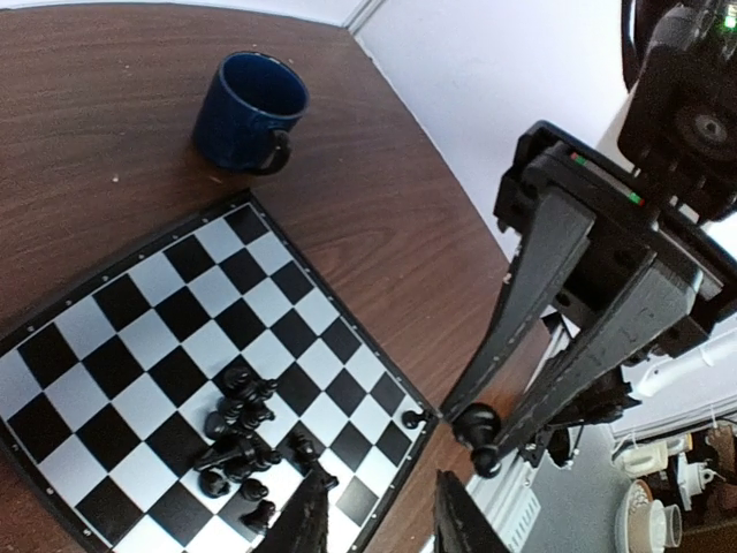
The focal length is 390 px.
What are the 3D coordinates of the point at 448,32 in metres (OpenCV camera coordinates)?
(0.128, -0.470, 0.605)

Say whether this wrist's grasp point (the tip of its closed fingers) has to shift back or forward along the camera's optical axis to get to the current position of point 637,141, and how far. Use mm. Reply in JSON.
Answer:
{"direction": "back", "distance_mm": 21}

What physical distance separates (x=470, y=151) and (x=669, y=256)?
61.8 cm

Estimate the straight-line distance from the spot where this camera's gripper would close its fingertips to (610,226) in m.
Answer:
0.102

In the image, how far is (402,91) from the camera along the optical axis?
697 mm

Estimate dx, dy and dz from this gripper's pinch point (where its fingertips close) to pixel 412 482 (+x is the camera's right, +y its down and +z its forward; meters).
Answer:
(0.030, 0.127, 0.235)

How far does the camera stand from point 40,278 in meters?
0.198

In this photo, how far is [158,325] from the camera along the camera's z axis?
0.232 metres

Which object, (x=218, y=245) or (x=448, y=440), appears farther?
(x=448, y=440)

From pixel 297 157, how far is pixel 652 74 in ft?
1.305

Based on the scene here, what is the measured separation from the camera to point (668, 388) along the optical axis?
0.580 m

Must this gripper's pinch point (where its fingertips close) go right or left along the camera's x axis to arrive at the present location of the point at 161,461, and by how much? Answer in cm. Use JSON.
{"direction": "left", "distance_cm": 13.4}

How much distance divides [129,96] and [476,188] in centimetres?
56.1

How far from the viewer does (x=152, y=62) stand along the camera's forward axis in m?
0.326

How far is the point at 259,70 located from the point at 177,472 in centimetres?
34.4

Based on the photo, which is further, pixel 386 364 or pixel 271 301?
pixel 386 364

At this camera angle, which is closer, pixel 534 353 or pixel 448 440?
pixel 448 440

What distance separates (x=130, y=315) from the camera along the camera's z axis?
0.726ft

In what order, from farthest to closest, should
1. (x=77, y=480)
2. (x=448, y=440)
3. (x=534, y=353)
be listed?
(x=534, y=353) → (x=448, y=440) → (x=77, y=480)

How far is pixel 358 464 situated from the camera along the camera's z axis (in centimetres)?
28.4

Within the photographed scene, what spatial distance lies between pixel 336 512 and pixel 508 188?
24.7 cm

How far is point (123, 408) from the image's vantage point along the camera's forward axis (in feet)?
0.641

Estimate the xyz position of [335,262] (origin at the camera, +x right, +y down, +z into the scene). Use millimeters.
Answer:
(-43, -25, 381)

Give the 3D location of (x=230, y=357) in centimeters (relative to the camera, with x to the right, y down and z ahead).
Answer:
(-10.4, 4.9, 25.7)

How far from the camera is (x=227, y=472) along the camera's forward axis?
0.705ft

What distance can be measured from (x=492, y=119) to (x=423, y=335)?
429mm

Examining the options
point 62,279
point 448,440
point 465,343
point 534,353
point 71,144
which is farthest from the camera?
point 534,353
